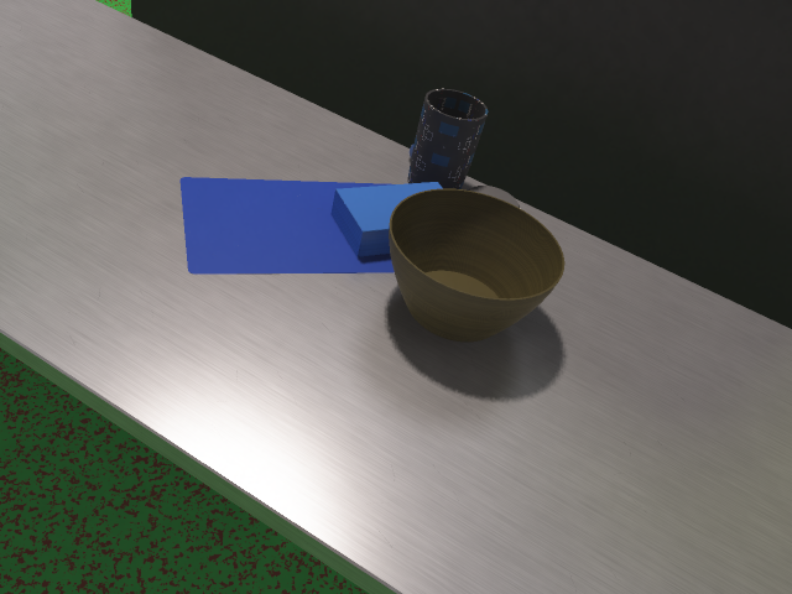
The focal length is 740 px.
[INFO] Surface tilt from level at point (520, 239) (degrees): 72
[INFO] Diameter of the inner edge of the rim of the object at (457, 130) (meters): 0.09
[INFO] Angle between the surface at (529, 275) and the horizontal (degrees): 67
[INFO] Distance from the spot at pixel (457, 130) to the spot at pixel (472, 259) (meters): 0.20
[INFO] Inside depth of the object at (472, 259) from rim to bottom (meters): 0.10
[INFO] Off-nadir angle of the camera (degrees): 51
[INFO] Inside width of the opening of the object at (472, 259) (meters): 0.21
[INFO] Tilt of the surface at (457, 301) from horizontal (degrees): 78
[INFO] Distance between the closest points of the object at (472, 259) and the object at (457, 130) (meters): 0.13
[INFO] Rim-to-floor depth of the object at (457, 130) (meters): 0.13
